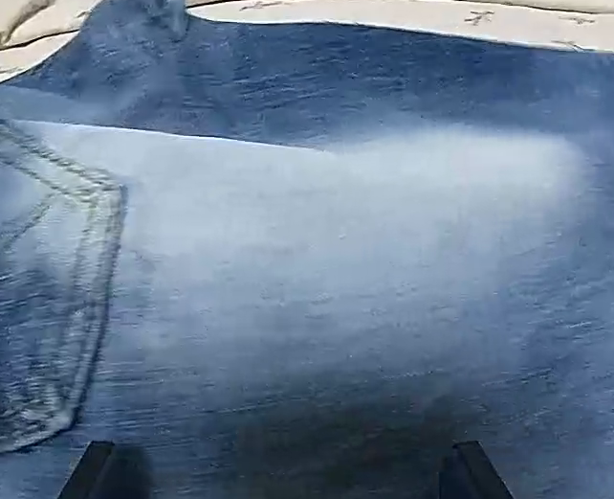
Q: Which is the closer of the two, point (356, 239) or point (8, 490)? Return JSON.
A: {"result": "point (8, 490)"}
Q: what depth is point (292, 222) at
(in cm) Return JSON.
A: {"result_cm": 15.3}
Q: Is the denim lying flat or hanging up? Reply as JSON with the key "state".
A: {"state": "lying flat"}
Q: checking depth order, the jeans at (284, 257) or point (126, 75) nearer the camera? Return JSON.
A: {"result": "jeans at (284, 257)"}
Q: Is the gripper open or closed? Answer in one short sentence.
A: The gripper is open.
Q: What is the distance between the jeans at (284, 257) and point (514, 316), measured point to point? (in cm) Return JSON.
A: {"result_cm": 6.0}
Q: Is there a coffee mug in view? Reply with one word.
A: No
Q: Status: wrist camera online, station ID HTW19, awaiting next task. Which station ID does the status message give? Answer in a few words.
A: Station ID HTW19
